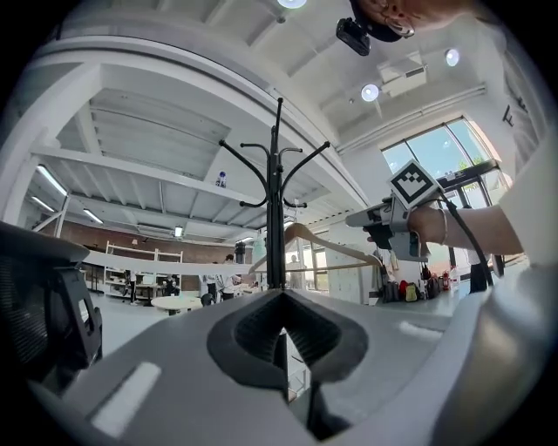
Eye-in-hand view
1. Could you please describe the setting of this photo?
It is a spacious, bright indoor workspace with a high white ceiling.
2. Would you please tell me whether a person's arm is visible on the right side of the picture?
Yes, a person's arm is visible on the right side.
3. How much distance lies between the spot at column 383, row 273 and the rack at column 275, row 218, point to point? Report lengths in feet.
12.0
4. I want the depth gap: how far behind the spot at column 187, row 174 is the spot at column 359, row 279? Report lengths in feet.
4.0
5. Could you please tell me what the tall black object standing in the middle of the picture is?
A coat rack
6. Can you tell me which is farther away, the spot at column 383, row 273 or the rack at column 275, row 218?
spot at column 383, row 273
